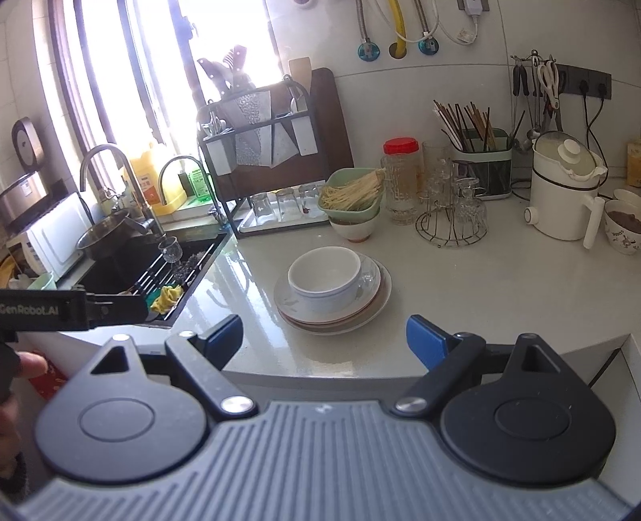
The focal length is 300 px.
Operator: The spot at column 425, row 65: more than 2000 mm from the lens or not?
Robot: No.
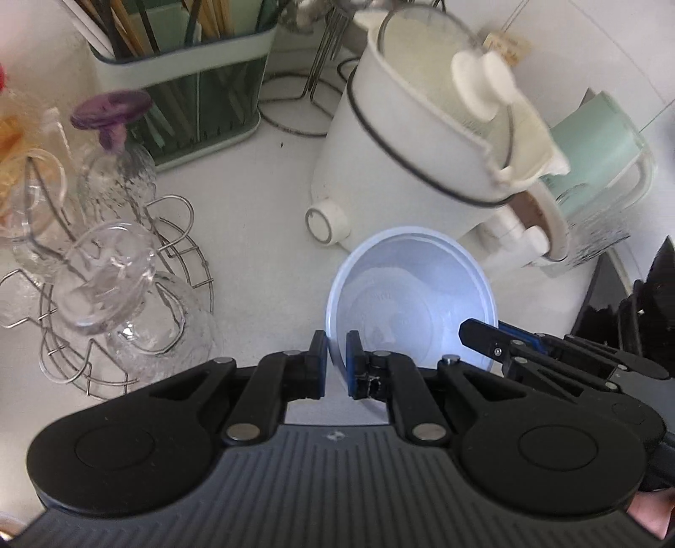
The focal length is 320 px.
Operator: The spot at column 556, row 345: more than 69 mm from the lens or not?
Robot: Yes.
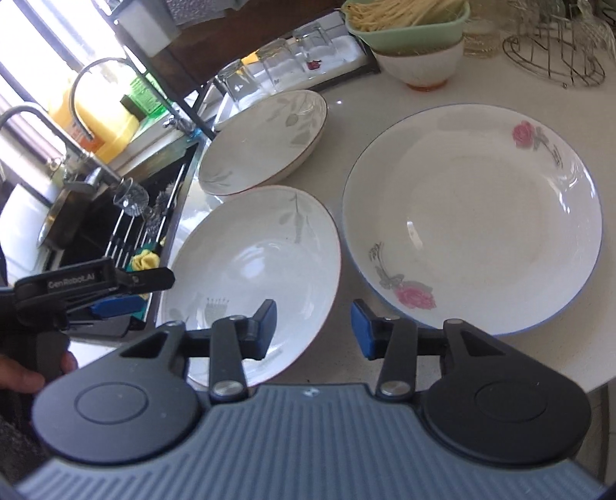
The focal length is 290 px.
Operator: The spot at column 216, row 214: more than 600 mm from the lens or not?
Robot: No.
